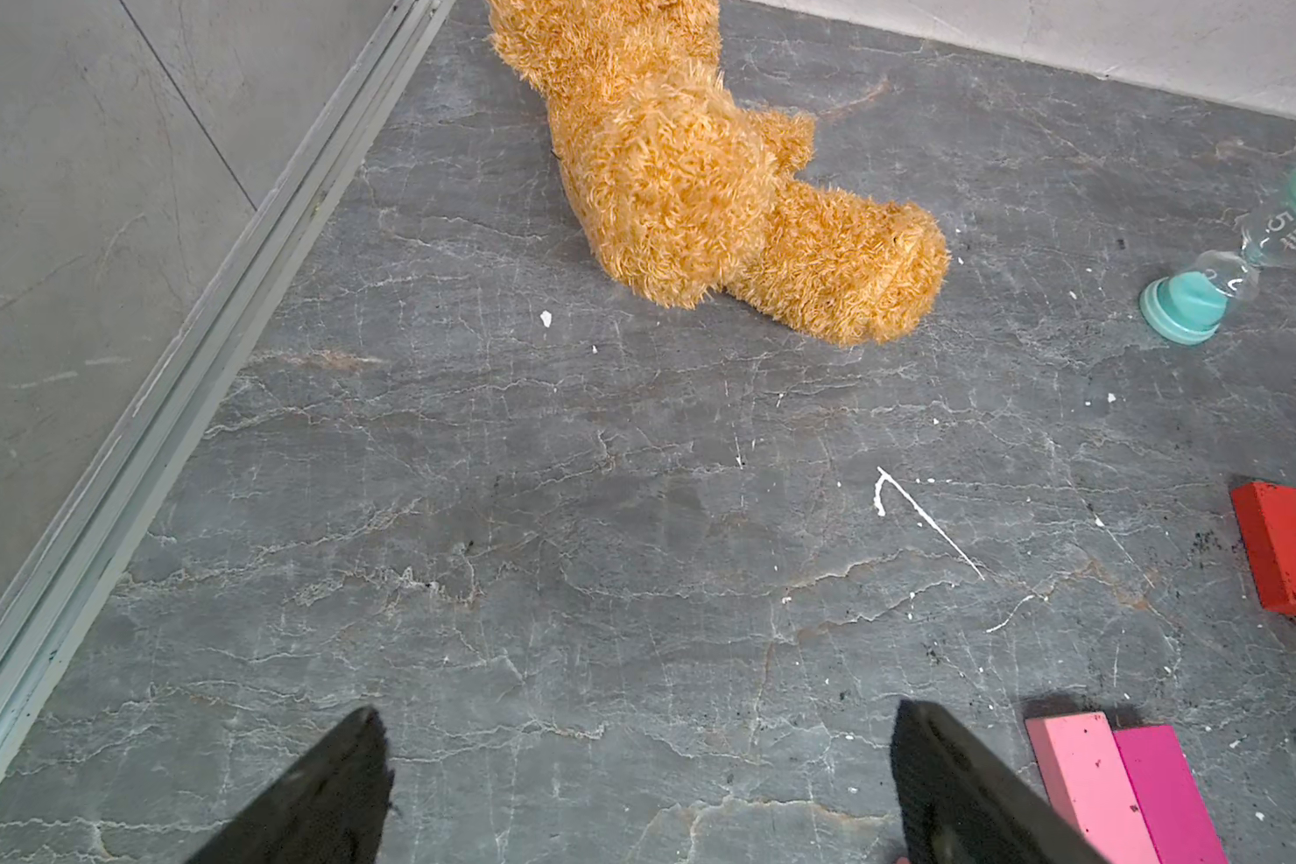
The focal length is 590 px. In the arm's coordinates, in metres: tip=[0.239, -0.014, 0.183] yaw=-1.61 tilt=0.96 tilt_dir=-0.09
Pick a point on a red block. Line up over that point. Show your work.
Red block: pixel (1287, 545)
Where the gripper would land: (621, 751)
Offset right in the picture: about 0.328 m
Offset up in the picture: about 0.082 m
Picture right, in the arm's axes = (cos(yaw), sin(yaw)) = (cos(-1.61), sin(-1.61)) = (-0.039, -0.999)
Picture up, in the arm's axes = (-sin(yaw), cos(yaw)) = (0.999, -0.039)
Move = offset right * picture right + offset up * picture up = 0.328 * (-0.039, -0.999) + 0.082 * (0.999, -0.039) = (0.069, -0.331) m
Goal = tip + move = (0.239, -0.014) + (0.069, -0.331) = (0.308, -0.345) m
Length of the move = sqrt(0.069^2 + (-0.331)^2) = 0.338 m
Lined up to begin with (within 0.02 m)? 0.338 >= 0.02, so no
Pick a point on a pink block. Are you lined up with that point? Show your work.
Pink block: pixel (1152, 757)
Where the gripper would land: (621, 751)
Offset right in the picture: about 0.223 m
Offset up in the picture: about -0.004 m
Picture right, in the arm's axes = (cos(yaw), sin(yaw)) = (cos(-1.61), sin(-1.61)) = (-0.039, -0.999)
Picture up, in the arm's axes = (-sin(yaw), cos(yaw)) = (0.999, -0.039)
Move = offset right * picture right + offset up * picture up = 0.223 * (-0.039, -0.999) + (-0.004) * (0.999, -0.039) = (-0.013, -0.223) m
Goal = tip + move = (0.239, -0.014) + (-0.013, -0.223) = (0.226, -0.237) m
Length of the move = sqrt((-0.013)^2 + (-0.223)^2) = 0.223 m
Lined up (within 0.02 m)? 0.223 >= 0.02, so no
